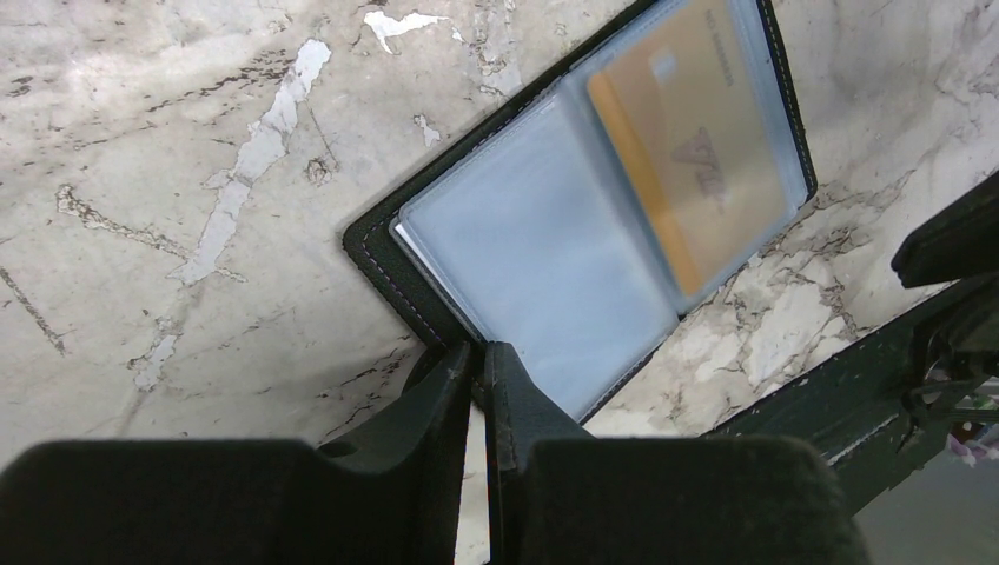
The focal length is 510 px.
(1) If the camera-carrying gripper advances 1 centimeter, do the fingertips stop short of the point even with the card holder seen at x=511, y=250?
Solution: Yes
(2) Looking at the picture, is the gold card down or up from the card holder seen at x=511, y=250? Just say which.
Solution: Up
(3) If the gripper travels 3 centimeters the way it's pointing, do its fingertips stop short of the point level with the gold card?
Solution: Yes
(4) The gold card stays where it is. Does the card holder seen at x=511, y=250 need to be moved left or right to reach it?
Solution: Right
